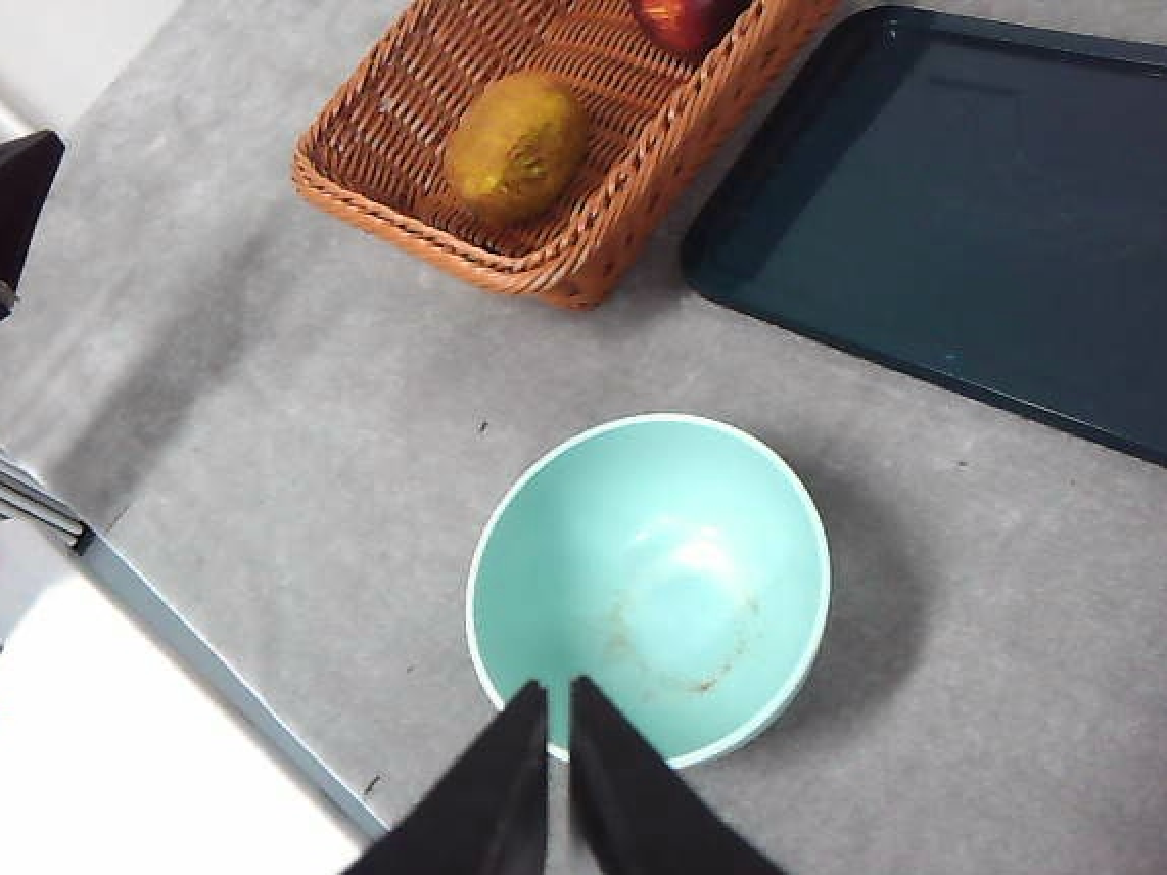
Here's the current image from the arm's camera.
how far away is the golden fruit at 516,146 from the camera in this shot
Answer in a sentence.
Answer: The estimated depth of the golden fruit at 516,146 from the camera is 16.2 inches.
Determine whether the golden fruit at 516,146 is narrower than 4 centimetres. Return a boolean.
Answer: false
